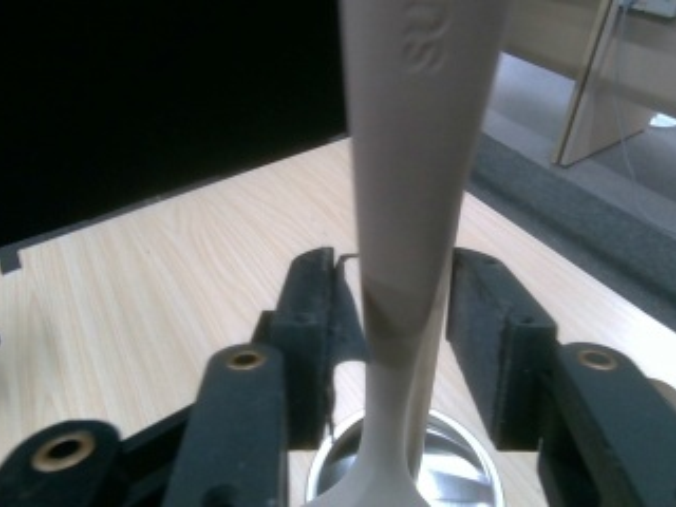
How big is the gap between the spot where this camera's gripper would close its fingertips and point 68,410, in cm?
40.7

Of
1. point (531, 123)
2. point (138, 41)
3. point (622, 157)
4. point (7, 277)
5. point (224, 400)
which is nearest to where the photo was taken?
point (224, 400)

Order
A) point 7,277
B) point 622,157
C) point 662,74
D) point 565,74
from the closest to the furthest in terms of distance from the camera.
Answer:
point 7,277, point 662,74, point 565,74, point 622,157

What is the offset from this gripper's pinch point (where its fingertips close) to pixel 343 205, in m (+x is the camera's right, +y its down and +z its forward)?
(-0.005, -0.069, 0.494)

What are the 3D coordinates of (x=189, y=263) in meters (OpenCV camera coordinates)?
(-0.172, 0.011, 0.536)

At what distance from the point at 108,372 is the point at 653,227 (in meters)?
1.713

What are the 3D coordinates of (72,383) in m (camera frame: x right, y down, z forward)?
(-0.244, 0.120, 0.426)

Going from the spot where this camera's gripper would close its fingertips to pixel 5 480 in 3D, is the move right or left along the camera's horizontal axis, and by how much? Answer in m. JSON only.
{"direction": "left", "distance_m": 0.049}

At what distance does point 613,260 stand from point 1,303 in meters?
1.554

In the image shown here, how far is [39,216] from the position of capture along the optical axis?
772mm

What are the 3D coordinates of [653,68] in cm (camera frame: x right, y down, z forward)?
(99.2, -58.1, 140.5)

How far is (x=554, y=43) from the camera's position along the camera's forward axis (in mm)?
1628

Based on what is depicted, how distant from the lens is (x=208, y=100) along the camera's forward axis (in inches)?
29.86

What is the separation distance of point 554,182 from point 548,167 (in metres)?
0.106

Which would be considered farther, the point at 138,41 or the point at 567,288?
the point at 138,41

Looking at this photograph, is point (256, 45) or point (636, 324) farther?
point (256, 45)

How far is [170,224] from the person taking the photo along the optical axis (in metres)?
0.588

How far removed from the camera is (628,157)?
6.027 ft

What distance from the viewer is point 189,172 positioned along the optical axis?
809 millimetres

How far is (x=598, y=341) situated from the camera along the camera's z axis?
1.429 ft

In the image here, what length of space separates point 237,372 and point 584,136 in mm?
1983

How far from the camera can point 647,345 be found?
1.417 ft

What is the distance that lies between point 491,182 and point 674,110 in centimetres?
61.4

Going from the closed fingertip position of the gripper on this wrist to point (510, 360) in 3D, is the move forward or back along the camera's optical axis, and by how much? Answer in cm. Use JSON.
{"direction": "back", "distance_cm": 4.0}

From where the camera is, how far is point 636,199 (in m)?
1.643

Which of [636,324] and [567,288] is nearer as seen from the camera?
[636,324]

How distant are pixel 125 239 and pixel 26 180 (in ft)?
0.985
